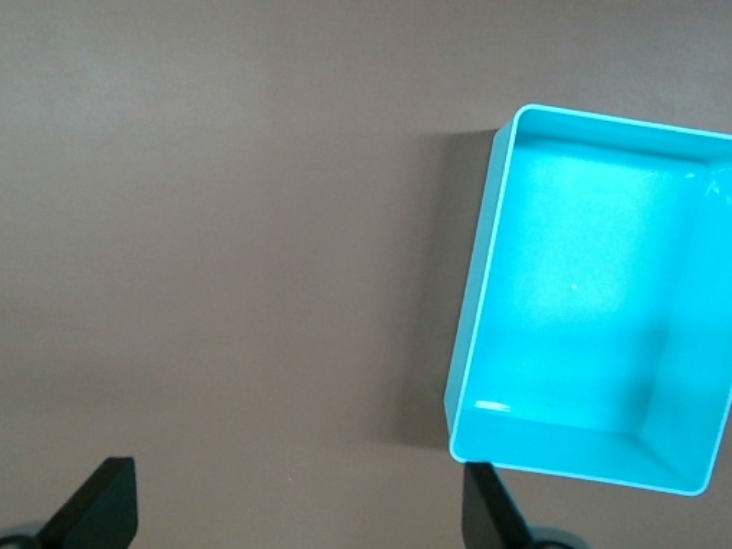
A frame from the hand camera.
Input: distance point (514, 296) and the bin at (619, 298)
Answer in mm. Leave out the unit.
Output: 109
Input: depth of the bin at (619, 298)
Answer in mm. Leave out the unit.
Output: 590
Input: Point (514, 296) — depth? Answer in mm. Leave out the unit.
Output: 588
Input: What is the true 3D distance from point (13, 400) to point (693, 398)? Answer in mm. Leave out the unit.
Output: 706
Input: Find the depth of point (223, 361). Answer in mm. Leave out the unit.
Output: 595
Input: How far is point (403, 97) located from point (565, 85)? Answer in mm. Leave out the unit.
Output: 161
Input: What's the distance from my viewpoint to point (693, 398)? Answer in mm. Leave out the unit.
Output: 541
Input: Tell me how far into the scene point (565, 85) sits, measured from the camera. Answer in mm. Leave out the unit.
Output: 555
